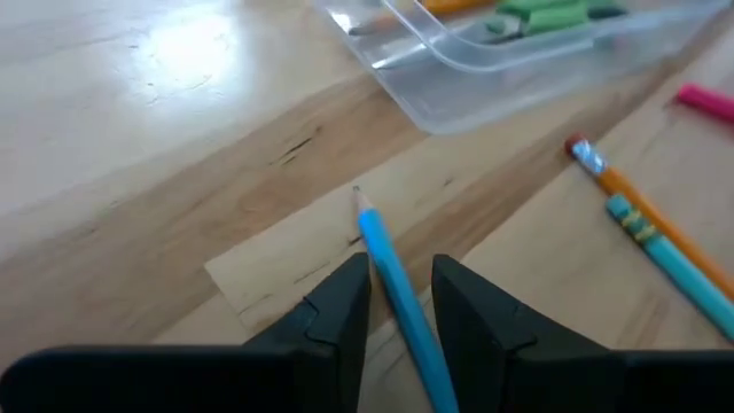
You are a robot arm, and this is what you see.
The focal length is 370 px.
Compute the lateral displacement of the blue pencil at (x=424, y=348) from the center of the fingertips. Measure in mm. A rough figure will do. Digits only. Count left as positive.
-3

